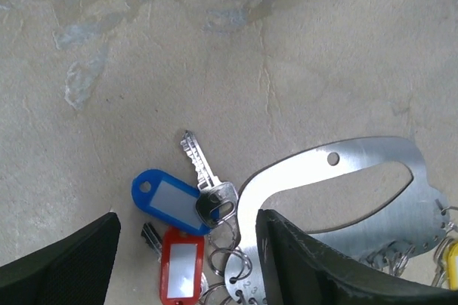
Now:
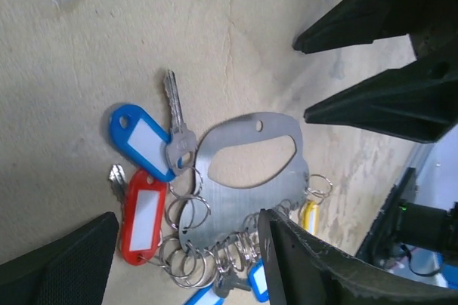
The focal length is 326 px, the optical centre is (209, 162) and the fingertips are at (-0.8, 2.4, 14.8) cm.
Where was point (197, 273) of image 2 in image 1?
out of view
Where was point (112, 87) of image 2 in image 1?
[132, 158]
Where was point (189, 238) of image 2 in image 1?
[239, 288]
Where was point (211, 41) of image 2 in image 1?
[241, 83]
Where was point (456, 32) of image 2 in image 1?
out of view
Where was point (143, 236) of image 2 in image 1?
[183, 284]
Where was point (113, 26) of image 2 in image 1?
[125, 106]
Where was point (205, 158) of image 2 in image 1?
[250, 206]
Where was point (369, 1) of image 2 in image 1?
out of view
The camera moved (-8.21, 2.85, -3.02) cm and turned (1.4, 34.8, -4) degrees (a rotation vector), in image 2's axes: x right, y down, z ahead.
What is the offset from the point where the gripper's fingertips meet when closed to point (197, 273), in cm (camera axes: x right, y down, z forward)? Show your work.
Same point in image 1: out of view, so can't triangulate
Depth ~ 20.2 cm
Right of the camera = (x - centre x) * depth / focal length = (197 - 209) * 20.2 / 326 = -0.7 cm
Down from the camera = (y - centre y) * depth / focal length = (273 - 162) * 20.2 / 326 = 6.9 cm
From the fingertips = (right, down, depth) - fingertips = (-0.7, 6.9, 20.2) - (-0.8, 2.4, 14.8) = (0.1, 4.5, 5.4) cm
Between the fingers? no
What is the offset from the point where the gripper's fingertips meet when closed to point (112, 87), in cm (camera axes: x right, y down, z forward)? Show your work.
Same point in image 1: (132, 158)
Lens distortion: small
Corrected for the turn = (132, 158) rotated by (-1.4, -34.8, 4) degrees = (-153, 149)
Parallax in x = -153 - 112 = -265 px
Pixels from centre = -153 - 209 = -362 px
Depth = (focal length * move right - pixels from centre * move ahead) / parallax = (326 * (-8.21) - (-362) * (-3.02)) / (-265) = (-2676.46 - 1093.24) / (-265) = -3769.7 / (-265) = 14.2 cm
Right of the camera = (x - centre x) * depth / focal length = (112 - 209) * 14.2 / 326 = -4.2 cm
Down from the camera = (y - centre y) * depth / focal length = (87 - 162) * 14.2 / 326 = -3.3 cm
From the fingertips = (right, down, depth) - fingertips = (-4.2, -3.3, 14.2) - (-0.8, 2.4, 14.8) = (-3.4, -5.7, -0.6) cm
Between the fingers? no
